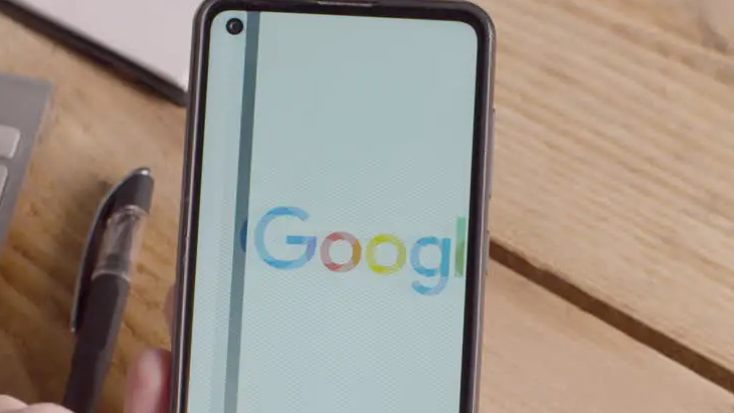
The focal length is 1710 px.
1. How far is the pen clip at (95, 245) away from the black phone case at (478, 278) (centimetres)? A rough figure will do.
11 centimetres
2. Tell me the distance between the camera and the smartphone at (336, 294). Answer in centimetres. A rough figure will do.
45 centimetres
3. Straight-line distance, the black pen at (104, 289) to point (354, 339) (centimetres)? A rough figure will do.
7 centimetres
